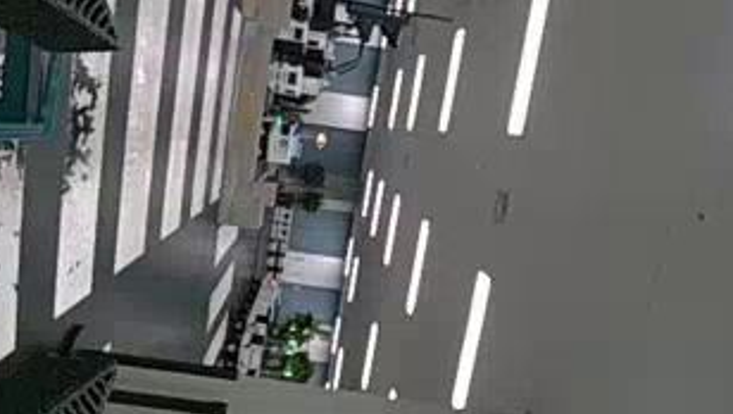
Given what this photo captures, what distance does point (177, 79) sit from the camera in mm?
3775

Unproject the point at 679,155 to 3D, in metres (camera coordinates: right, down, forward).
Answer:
(1.346, -0.222, 2.368)

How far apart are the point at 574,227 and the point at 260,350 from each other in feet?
23.819

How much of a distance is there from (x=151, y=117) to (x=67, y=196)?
1.134 meters

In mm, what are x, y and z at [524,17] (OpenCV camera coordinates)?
(1311, -1587, 4454)

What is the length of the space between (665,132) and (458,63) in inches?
160.01

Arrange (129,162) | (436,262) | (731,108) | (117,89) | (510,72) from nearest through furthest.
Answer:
(731,108) → (117,89) → (129,162) → (510,72) → (436,262)

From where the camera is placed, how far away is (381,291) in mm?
8770

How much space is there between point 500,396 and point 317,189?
1036.5 centimetres

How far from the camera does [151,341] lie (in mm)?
4059

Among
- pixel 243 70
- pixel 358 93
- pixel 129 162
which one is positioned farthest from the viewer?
pixel 358 93

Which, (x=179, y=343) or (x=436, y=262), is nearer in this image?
(x=179, y=343)

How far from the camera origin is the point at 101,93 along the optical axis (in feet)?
8.159

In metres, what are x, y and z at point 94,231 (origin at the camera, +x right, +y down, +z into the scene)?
(-1.480, 0.137, 2.663)

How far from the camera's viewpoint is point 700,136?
7.418ft

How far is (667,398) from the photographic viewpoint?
2.216 m

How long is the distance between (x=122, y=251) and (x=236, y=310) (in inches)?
267.19

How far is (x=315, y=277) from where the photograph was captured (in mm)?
14064

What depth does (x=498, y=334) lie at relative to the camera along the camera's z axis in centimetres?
396.2

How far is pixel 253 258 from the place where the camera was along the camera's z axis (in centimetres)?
1168.3

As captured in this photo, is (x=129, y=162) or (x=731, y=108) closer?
(x=731, y=108)

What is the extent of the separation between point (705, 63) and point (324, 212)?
39.141ft

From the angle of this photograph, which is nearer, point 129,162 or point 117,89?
point 117,89
